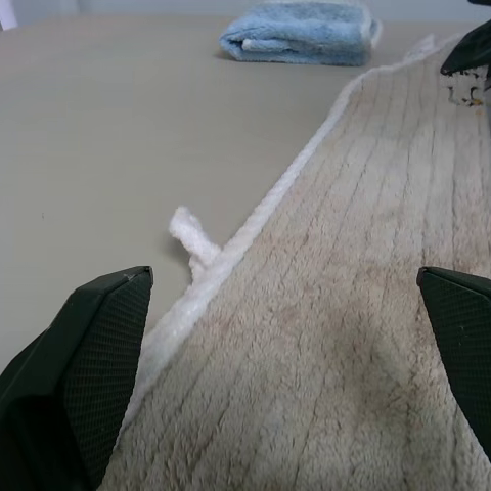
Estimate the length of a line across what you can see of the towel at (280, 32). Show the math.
Physical size ~ 17.0 cm
Endpoints: (223, 32), (380, 32)
Apparent size = 380 - 223 = 157 px
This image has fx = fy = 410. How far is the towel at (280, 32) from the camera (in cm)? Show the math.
Distance from the camera = focal length * physical size / apparent size = 410 * 17.0 / 157 = 44.4 cm
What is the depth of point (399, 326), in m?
0.14
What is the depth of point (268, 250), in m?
0.18
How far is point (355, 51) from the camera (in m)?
0.42
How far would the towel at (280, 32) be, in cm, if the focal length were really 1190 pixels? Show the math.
Distance from the camera = focal length * physical size / apparent size = 1190 * 17.0 / 157 = 128.9 cm
